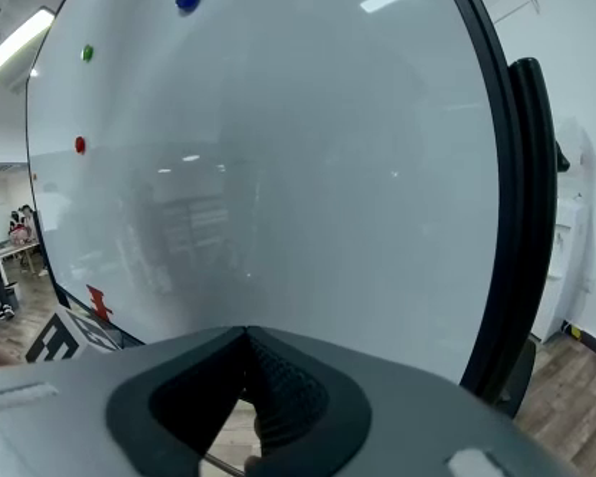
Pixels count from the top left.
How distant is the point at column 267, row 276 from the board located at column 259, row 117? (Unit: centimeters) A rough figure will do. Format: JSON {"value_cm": 14}
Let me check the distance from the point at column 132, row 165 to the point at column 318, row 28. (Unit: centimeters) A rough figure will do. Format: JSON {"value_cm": 25}
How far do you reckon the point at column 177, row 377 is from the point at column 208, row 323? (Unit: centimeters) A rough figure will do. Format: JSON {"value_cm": 21}
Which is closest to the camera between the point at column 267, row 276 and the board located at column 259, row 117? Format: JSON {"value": "board located at column 259, row 117"}
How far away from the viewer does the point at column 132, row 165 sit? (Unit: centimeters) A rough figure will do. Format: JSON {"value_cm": 21}
